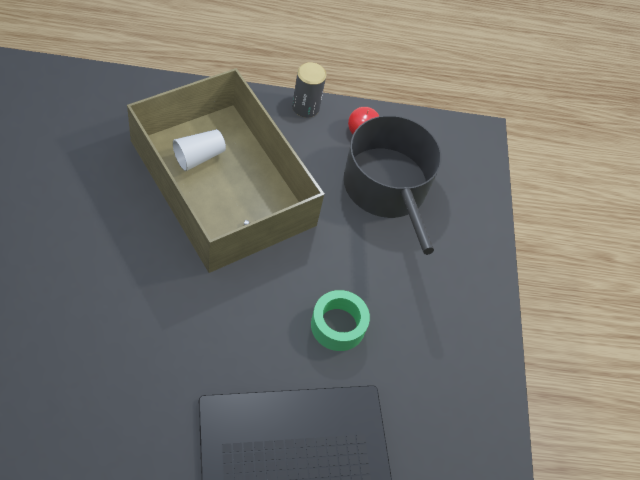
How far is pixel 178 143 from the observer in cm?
171.2

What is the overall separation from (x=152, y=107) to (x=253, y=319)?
0.518 metres

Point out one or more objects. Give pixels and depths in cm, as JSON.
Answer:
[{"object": "cup", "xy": [198, 148], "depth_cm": 172.4}, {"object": "pot", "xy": [393, 164], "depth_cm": 185.1}]

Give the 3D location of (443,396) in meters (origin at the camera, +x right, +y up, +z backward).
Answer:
(0.241, -0.305, -1.567)

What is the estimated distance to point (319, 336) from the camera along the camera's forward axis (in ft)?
5.163

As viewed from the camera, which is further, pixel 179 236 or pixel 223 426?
pixel 179 236

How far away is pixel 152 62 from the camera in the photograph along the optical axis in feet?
9.253

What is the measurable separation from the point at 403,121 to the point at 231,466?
2.733 ft

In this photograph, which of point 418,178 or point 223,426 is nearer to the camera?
point 223,426

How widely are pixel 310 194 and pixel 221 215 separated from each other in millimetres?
197

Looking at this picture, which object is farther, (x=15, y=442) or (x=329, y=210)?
(x=329, y=210)

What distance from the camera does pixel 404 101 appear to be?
2.882 metres

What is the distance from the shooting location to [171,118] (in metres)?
1.798

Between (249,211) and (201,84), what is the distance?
0.301 m

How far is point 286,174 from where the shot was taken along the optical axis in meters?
1.762

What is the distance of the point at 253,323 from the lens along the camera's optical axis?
1595 mm

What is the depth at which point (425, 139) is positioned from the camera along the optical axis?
179.1 centimetres

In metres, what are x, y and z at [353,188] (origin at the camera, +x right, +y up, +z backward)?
(0.073, 0.113, -1.755)
